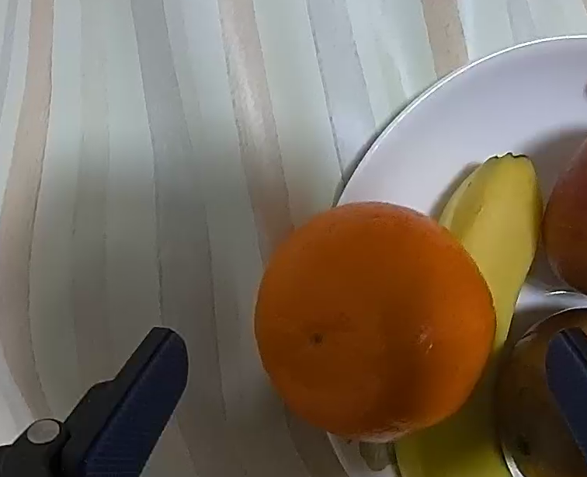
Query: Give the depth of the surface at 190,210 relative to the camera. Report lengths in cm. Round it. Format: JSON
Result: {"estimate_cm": 15}
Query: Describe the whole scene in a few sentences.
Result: A white plate of fruit sits on a surface with pale, wavy stripes in cream, grey and tan. An orange rests at the plate's edge, with a yellow banana beside it and other roundish, reddish or brownish items partly in view at the right. Dark gripper fingers show at the lower left and right edges of the photo.
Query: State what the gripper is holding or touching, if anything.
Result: The gripper doesn't appear to be holding anything; its fingers are open.
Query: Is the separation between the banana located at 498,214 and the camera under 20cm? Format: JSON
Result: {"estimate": true}
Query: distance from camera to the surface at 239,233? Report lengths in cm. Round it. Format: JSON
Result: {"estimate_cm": 15}
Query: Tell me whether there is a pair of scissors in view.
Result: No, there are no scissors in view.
